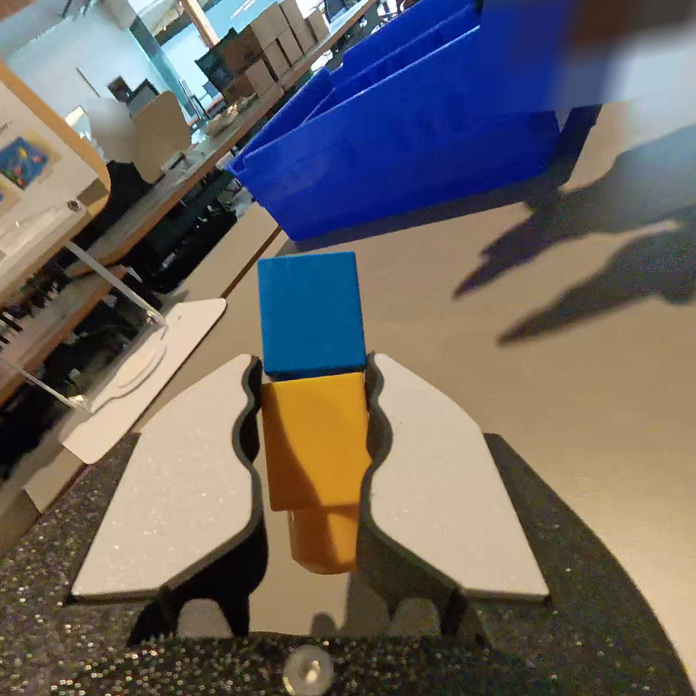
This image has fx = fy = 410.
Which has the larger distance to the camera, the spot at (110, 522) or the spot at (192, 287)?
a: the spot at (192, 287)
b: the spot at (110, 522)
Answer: a
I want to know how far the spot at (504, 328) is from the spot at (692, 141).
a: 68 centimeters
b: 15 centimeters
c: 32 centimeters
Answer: b
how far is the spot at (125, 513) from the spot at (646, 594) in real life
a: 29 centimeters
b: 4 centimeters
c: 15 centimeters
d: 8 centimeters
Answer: c
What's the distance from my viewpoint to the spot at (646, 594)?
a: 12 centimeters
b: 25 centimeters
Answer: a
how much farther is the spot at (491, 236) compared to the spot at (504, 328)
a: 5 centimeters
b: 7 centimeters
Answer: b
